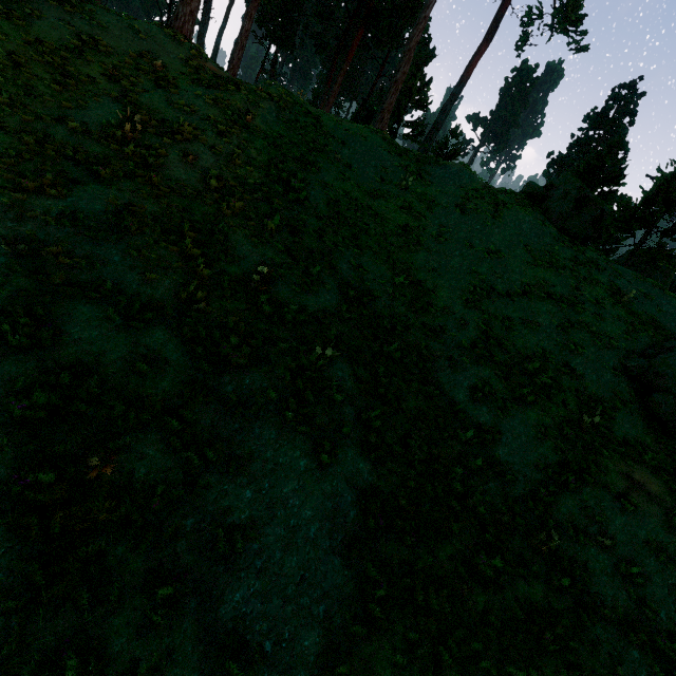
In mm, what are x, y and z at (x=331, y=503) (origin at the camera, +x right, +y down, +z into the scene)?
(-127, 3068, 6273)

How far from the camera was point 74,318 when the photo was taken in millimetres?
6480

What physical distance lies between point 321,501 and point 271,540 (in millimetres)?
1042

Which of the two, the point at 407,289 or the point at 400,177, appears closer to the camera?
the point at 407,289

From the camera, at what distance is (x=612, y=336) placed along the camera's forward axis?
43.0 feet

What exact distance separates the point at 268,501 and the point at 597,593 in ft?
26.9

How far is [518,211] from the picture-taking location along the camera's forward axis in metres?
16.1

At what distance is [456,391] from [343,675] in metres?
7.37

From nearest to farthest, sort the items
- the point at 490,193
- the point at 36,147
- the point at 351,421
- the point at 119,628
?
the point at 119,628, the point at 351,421, the point at 36,147, the point at 490,193

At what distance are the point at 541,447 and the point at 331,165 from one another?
44.5 feet

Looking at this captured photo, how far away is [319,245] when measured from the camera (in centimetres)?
1220

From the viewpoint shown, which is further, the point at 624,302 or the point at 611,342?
the point at 624,302

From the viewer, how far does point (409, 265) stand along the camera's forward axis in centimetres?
1377

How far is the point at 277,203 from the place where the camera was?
1203 centimetres

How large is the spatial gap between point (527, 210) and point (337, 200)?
31.2 feet

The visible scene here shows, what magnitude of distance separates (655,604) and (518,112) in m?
87.1

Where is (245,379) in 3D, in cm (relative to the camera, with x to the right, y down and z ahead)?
(-190, 86, 694)

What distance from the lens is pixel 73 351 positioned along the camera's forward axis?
19.9ft

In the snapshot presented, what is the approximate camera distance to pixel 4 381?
5.38 metres

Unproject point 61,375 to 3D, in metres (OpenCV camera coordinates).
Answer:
(-4.59, 0.62, 5.62)

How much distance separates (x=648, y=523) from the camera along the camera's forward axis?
348 inches

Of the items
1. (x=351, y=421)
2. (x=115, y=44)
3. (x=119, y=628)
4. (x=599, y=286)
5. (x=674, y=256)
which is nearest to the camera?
(x=119, y=628)

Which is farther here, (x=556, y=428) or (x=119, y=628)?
(x=556, y=428)
